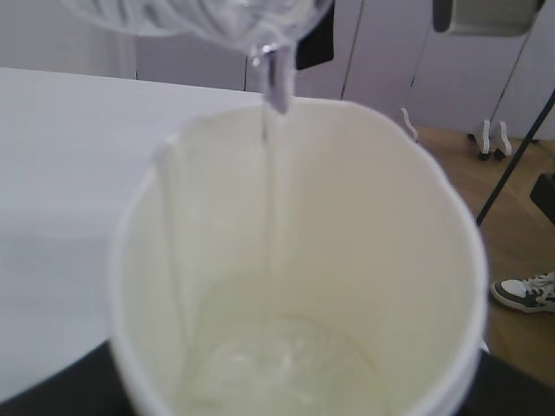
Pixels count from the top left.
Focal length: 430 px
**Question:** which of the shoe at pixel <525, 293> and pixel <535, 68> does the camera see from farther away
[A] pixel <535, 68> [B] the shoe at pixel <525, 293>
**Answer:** A

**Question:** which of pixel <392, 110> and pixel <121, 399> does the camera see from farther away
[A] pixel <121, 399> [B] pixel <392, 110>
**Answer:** B

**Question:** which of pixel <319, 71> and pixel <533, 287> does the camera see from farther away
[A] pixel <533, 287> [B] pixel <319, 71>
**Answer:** B

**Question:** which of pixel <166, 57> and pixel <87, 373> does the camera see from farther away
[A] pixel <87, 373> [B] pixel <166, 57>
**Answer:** B

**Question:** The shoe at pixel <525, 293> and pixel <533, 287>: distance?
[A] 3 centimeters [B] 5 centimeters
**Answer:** B

